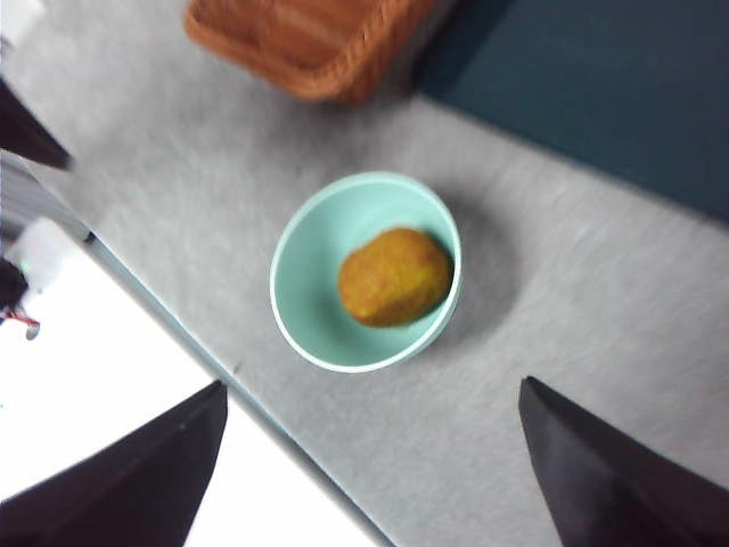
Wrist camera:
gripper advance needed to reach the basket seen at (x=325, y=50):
35.3 centimeters
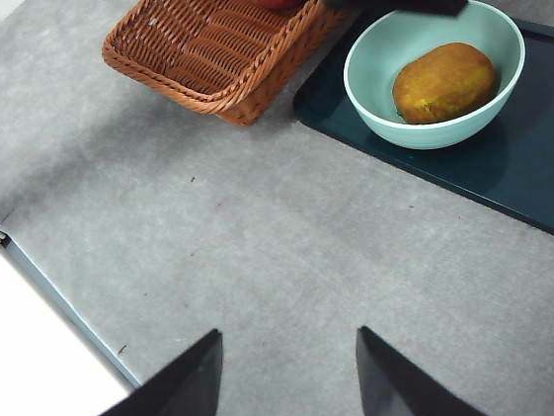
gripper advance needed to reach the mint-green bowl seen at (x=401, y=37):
28.2 centimeters
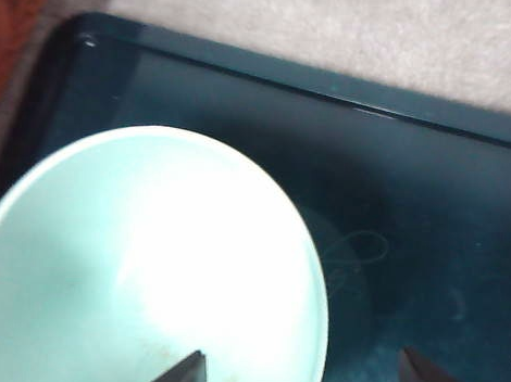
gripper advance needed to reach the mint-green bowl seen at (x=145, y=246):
7.9 centimeters
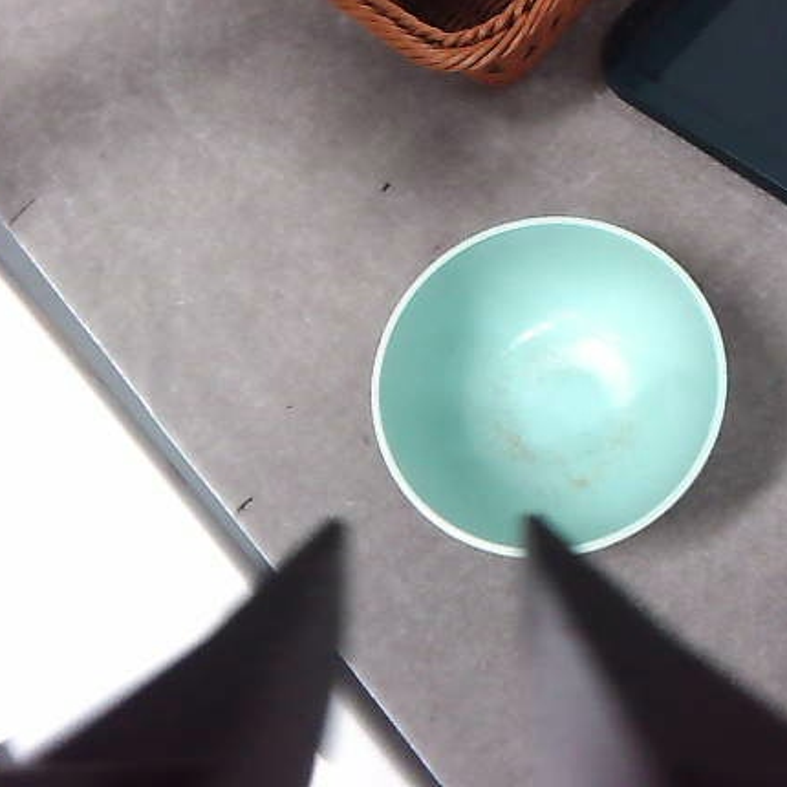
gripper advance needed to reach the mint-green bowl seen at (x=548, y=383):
19.8 centimeters
